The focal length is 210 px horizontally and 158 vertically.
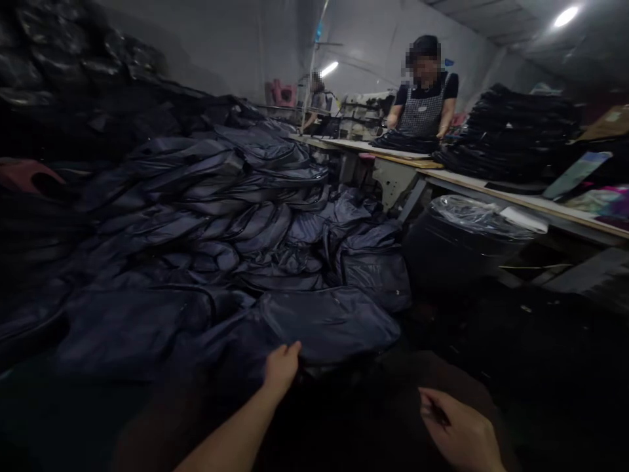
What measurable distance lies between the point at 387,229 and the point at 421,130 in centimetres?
109.2

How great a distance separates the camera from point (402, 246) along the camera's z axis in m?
1.060

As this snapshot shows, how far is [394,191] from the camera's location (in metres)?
1.203

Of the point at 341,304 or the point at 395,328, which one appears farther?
the point at 341,304

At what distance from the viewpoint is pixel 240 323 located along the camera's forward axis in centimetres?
60.9

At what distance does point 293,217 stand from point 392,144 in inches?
33.11

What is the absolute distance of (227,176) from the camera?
1.030 meters

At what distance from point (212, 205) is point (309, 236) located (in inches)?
20.29

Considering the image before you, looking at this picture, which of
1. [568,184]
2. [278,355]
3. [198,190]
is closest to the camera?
[278,355]

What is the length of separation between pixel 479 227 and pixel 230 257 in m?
1.055

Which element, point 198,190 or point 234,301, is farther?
point 198,190

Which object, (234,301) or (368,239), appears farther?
(368,239)

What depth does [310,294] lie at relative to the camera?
0.766m

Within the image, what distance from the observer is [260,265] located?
3.337 feet

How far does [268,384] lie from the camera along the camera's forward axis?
0.378 m

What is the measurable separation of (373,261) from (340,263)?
17.6cm

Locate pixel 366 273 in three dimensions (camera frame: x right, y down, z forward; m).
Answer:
(0.262, 0.248, 1.017)

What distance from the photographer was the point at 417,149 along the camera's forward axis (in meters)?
1.232

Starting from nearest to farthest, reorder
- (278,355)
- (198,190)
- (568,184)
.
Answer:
(278,355)
(568,184)
(198,190)

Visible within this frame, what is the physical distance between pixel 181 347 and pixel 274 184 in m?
0.936

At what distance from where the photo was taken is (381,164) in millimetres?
1213

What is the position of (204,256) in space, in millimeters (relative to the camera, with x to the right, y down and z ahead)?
(-543, 133, 1063)

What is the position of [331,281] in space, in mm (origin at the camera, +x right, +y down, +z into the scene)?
(92, 324, 1107)
